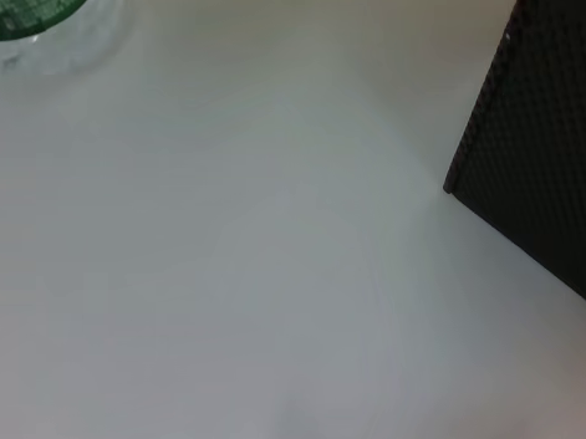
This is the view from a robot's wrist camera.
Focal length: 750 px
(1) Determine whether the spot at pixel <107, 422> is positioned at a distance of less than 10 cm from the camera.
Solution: no
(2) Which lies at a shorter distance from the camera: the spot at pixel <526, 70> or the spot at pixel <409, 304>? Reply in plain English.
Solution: Checking the spot at pixel <526, 70> against the spot at pixel <409, 304>, the one with less depth is the spot at pixel <526, 70>.
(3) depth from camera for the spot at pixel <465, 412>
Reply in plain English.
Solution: Along the camera's viewing axis, the spot at pixel <465, 412> is 20.2 cm out.
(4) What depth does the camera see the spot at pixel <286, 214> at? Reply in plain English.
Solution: The depth at the spot at pixel <286, 214> is 22.1 cm.
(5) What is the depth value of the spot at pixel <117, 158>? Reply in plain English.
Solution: From where the picture was taken, the spot at pixel <117, 158> is about 22.9 cm away.
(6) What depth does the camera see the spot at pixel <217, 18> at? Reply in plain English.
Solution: The camera is separated from the spot at pixel <217, 18> by 24.3 cm.
